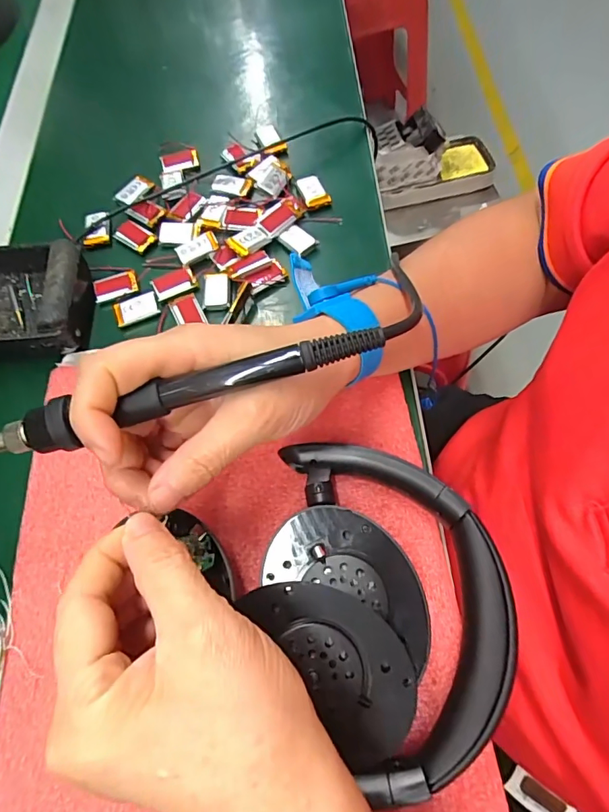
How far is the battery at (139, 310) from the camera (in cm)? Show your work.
Opposite edges: (115, 317), (157, 301)
Real size ≈ 3.2 cm
Apparent size = √((157 - 115)² + (317 - 301)²) = 45 px
Focal length ≈ 480 px
Depth = focal length × real size / apparent size = 480 × 3.2 / 45 = 34.1 cm
